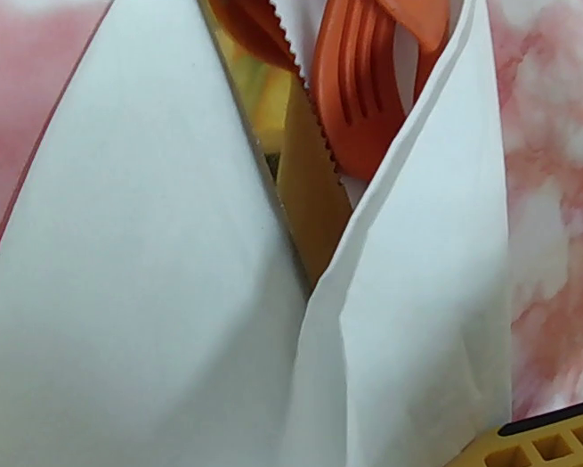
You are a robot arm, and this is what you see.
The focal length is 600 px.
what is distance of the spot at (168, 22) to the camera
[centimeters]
8.7 centimeters
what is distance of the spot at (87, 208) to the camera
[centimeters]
8.1 centimeters
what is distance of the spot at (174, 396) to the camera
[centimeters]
9.2 centimeters
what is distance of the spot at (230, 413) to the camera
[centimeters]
10.0 centimeters
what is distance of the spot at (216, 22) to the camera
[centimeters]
9.2 centimeters
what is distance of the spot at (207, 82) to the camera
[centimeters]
9.2 centimeters
